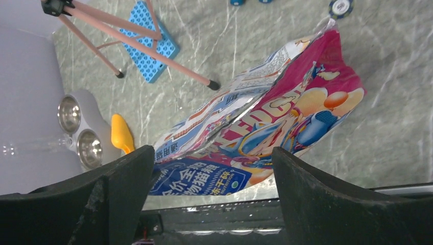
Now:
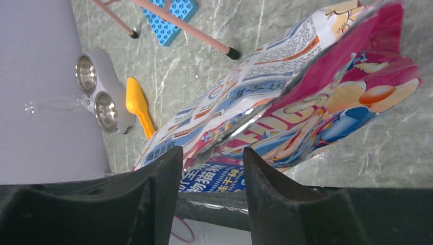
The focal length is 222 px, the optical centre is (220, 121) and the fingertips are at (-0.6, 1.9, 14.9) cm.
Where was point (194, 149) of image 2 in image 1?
[201, 138]
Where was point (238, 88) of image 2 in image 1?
[232, 93]
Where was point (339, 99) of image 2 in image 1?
[309, 103]
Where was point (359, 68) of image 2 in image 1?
[320, 76]
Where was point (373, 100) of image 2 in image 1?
[334, 104]
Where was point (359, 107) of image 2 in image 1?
[325, 111]
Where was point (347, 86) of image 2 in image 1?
[314, 91]
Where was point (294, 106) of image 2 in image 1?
[277, 101]
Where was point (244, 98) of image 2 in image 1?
[240, 98]
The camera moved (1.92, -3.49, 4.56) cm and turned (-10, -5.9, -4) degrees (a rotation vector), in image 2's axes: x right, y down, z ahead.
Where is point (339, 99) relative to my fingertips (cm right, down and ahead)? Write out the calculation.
Match in image 1: (309, 103)
Lens distortion: small
Corrected for the turn = (309, 103) rotated by (10, 5.9, 4) degrees = (342, 69)
Parallax in y = 69 − 99 = -30 px
Pixels from centre = 69 − 121 = -52 px
Depth = (focal length × move down − pixels from centre × move ahead) ÷ parallax = (222 × (-3.49) − (-52) × 4.56) ÷ (-30) = (-774.78 − (-237.12)) ÷ (-30) = -537.66 ÷ (-30) = 17.9 cm
Right of the camera = (x − centre x) × depth ÷ focal length = (339 − 220) × 17.9 ÷ 222 = 9.6 cm
Down from the camera = (y − centre y) × depth ÷ focal length = (99 − 121) × 17.9 ÷ 222 = -1.8 cm
From the fingertips = (right, down, depth) − fingertips = (9.6, -1.8, 17.9) − (-0.6, 1.9, 14.9) = (10.2, -3.7, 3.0) cm
Would the fingertips close on that exact spot? no
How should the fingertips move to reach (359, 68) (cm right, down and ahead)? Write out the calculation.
Match in image 1: (320, 76)
Lens distortion: small
Corrected for the turn = (320, 76) rotated by (10, 5.9, 4) degrees = (360, 39)
Parallax in y = 39 − 68 = -29 px
Pixels from centre = 39 − 121 = -82 px
Depth = (focal length × move down − pixels from centre × move ahead) ÷ parallax = (222 × (-3.49) − (-82) × 4.56) ÷ (-29) = (-774.78 − (-373.92)) ÷ (-29) = -400.86 ÷ (-29) = 13.8 cm
Right of the camera = (x − centre x) × depth ÷ focal length = (359 − 220) × 13.8 ÷ 222 = 8.6 cm
Down from the camera = (y − centre y) × depth ÷ focal length = (68 − 121) × 13.8 ÷ 222 = -3.3 cm
From the fingertips = (right, down, depth) − fingertips = (8.6, -3.3, 13.8) − (-0.6, 1.9, 14.9) = (9.2, -5.2, -1.1) cm
Would the fingertips close on that exact spot? no
